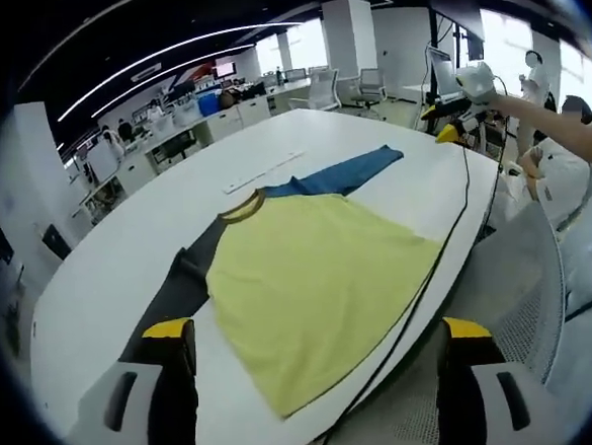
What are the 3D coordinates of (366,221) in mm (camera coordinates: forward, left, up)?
(403, -138, 3)

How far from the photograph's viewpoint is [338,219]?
1.386ft

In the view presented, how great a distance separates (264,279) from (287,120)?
981 mm

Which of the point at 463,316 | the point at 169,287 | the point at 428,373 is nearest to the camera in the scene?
the point at 428,373

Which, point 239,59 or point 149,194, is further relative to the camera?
point 239,59

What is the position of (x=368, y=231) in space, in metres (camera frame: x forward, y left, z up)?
(0.383, -0.136, -0.017)

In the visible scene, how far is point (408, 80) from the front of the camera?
3488 mm

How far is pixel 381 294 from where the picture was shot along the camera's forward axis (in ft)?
0.939

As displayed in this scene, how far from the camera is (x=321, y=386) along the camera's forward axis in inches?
8.18

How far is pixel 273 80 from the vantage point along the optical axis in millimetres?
3127

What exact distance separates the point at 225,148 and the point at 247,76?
7.454 m

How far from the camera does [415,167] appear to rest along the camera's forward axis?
51.9 centimetres

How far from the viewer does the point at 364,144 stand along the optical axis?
0.677 m

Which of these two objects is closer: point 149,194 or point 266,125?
point 149,194

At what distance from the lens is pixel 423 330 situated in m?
0.231

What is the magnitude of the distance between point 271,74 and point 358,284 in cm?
387.3

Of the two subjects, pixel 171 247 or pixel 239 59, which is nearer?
pixel 171 247

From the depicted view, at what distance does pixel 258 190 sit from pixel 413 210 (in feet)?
1.257

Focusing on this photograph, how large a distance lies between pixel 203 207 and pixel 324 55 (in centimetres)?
627.6

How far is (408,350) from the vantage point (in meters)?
0.217

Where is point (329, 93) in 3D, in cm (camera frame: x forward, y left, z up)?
(223.1, -36.9, 156.0)

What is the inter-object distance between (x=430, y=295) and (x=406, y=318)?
0.187ft

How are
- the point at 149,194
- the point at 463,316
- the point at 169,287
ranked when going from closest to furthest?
the point at 463,316 → the point at 169,287 → the point at 149,194
